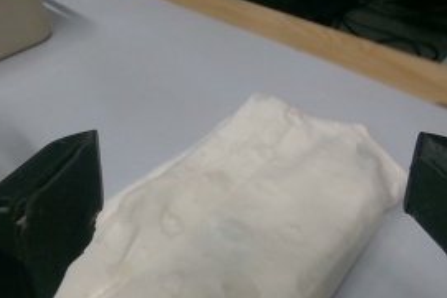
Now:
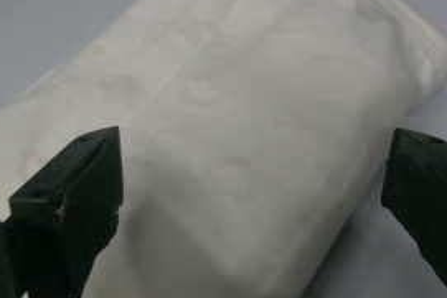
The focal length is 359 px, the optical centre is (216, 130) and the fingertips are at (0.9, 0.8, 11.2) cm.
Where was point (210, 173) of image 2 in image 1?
[278, 231]
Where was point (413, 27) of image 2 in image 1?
[388, 163]
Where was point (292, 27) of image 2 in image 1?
[321, 155]
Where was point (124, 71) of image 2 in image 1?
[219, 168]
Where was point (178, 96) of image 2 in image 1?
[255, 187]
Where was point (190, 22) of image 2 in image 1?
[258, 143]
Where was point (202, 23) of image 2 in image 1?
[266, 145]
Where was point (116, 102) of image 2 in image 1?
[217, 186]
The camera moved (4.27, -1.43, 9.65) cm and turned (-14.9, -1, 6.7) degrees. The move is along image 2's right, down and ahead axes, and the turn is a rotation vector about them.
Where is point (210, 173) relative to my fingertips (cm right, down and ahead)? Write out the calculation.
Match in image 1: (278, 231)
Lens distortion: small
Without the rotation = (278, 231) rotated by (14.9, 1, -6.7) degrees = (288, 128)
Disparity in x = 288 - 210 = 78 px
Pixels from centre = 288 - 216 = 72 px
Depth = (focal length * move right - pixels from centre * move ahead) / disparity = (359 * 4.27 - 72 * 9.65) / 78 = (1532.93 - 694.8) / 78 = 838.13 / 78 = 10.7 cm
Right of the camera = (x - centre x) * depth / focal length = (210 - 216) * 10.7 / 359 = -0.2 cm
Down from the camera = (y - centre y) * depth / focal length = (173 - 130) * 10.7 / 359 = 1.3 cm
Offset = (right, down, depth) - fingertips = (-0.2, 1.3, 10.7) - (0.9, 0.8, 11.2) = (-1.1, 0.5, -0.5) cm
Between the fingers? yes
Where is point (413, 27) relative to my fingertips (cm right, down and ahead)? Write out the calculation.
Match in image 1: (388, 163)
Lens distortion: small, but the shift is too small to rely on once the turn is undone
Estimated depth: about 12.2 cm
Right of the camera = (x - centre x) * depth / focal length = (413 - 216) * 12.2 / 359 = 6.7 cm
Down from the camera = (y - centre y) * depth / focal length = (27 - 130) * 12.2 / 359 = -3.5 cm
Offset = (right, down, depth) - fingertips = (6.7, -3.5, 12.2) - (0.9, 0.8, 11.2) = (5.8, -4.3, 1.0) cm
Between the fingers? no
